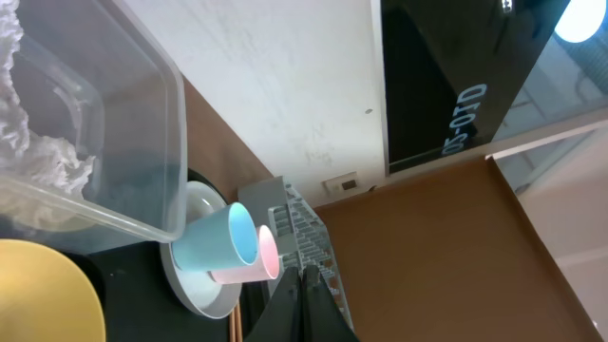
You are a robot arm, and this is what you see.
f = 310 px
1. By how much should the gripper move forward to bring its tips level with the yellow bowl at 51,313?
about 6.3 cm
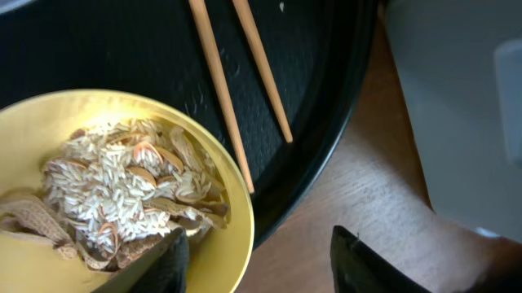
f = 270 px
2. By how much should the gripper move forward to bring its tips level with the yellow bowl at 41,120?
about 3.5 cm
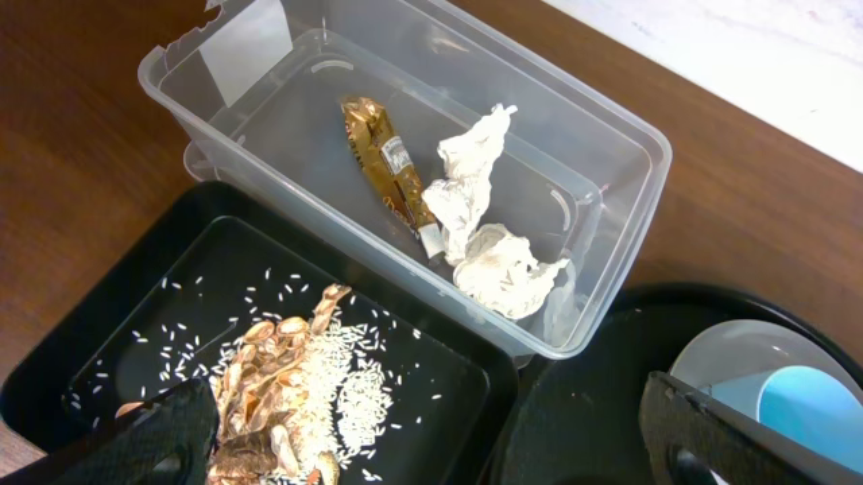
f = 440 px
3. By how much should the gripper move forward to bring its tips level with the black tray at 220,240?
about 23.0 cm
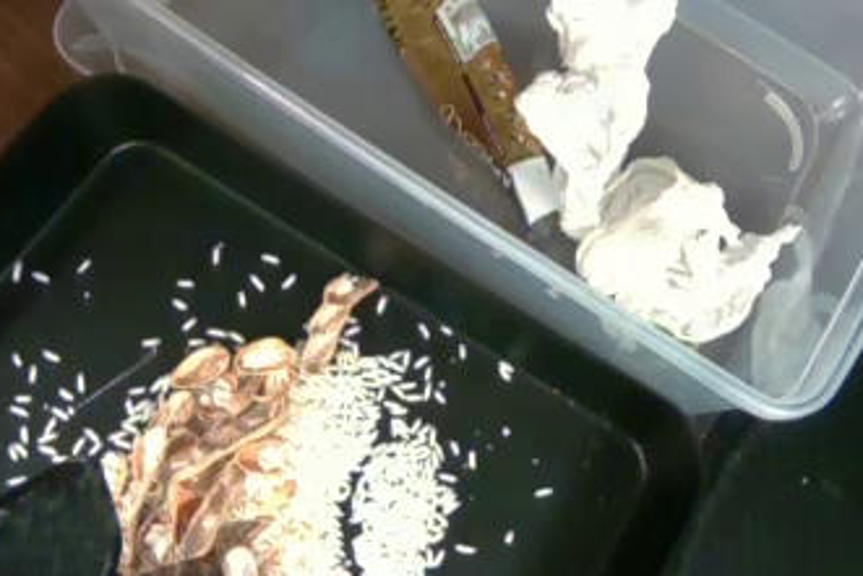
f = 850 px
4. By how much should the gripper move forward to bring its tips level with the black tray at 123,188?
about 23.1 cm
